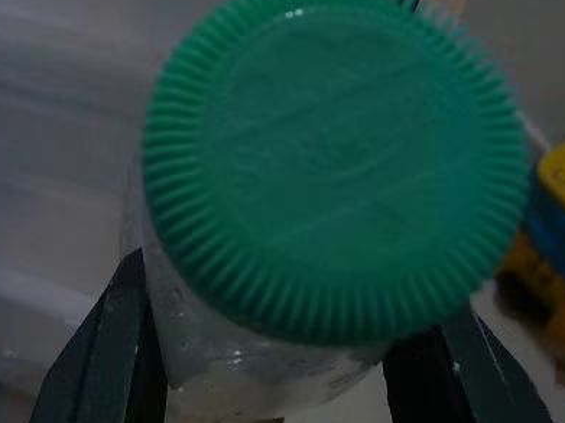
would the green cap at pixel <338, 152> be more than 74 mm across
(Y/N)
N

